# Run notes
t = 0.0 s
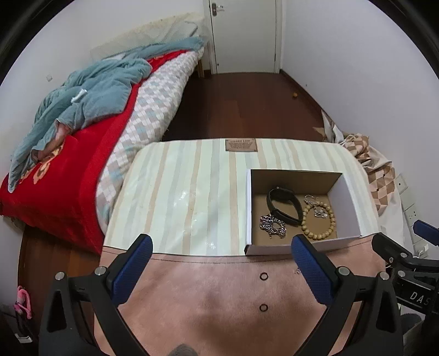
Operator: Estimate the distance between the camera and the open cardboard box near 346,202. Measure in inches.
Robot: 9.1 inches.
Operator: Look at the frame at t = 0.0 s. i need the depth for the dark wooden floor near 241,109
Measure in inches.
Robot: 51.2 inches.
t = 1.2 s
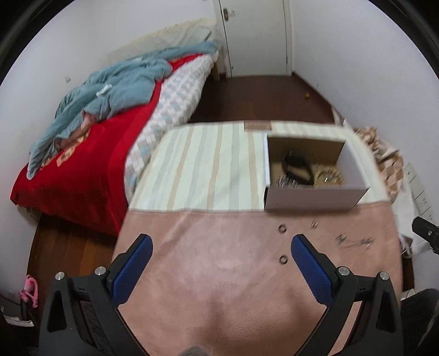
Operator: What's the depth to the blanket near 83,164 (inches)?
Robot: 14.9 inches.
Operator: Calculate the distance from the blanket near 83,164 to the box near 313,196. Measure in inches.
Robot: 23.0 inches.
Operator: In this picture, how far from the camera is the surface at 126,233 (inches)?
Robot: 11.4 inches.
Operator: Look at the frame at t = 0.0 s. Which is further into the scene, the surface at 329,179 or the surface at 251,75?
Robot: The surface at 251,75.
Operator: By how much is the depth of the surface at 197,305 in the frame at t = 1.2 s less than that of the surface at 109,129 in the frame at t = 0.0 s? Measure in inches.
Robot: 8.0 inches.
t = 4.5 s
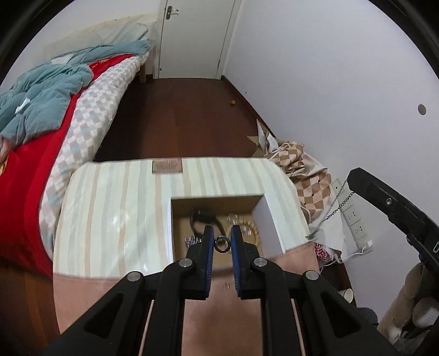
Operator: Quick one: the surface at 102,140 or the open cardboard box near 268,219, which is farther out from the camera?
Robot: The surface at 102,140.
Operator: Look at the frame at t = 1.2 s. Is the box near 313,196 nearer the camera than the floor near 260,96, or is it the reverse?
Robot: The box.
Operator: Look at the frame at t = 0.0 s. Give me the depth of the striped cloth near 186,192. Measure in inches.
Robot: 12.9 inches.
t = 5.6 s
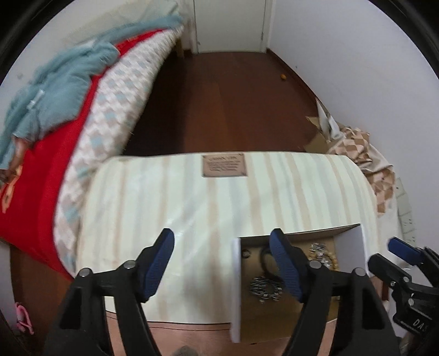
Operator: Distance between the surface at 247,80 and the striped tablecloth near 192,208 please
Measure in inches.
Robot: 53.8 inches.
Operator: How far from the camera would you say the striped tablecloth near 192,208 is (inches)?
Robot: 10.0 inches.
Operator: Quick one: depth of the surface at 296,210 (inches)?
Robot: 9.9 inches.
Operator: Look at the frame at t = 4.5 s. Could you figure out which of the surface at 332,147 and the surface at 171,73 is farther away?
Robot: The surface at 171,73.
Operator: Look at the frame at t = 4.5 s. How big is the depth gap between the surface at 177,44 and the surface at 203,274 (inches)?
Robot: 54.5 inches.
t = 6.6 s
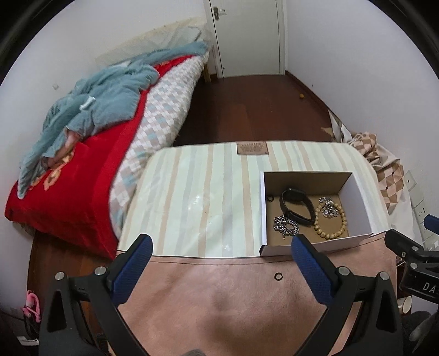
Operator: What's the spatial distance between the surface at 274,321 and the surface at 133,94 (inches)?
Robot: 32.1 inches.
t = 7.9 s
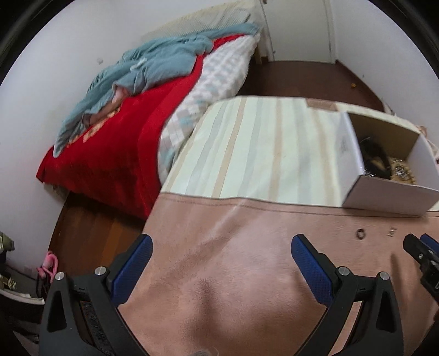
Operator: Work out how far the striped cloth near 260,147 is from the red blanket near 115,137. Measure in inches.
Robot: 13.6 inches.
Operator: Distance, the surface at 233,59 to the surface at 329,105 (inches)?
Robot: 21.2 inches.
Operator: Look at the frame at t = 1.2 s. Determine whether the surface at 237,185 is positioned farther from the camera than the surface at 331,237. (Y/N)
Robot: Y.
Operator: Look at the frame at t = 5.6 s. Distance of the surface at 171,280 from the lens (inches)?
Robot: 8.1 inches.
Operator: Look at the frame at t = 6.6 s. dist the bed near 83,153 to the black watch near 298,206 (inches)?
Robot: 25.7 inches.
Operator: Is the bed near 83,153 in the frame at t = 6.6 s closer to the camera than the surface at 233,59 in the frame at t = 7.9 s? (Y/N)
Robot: Y.
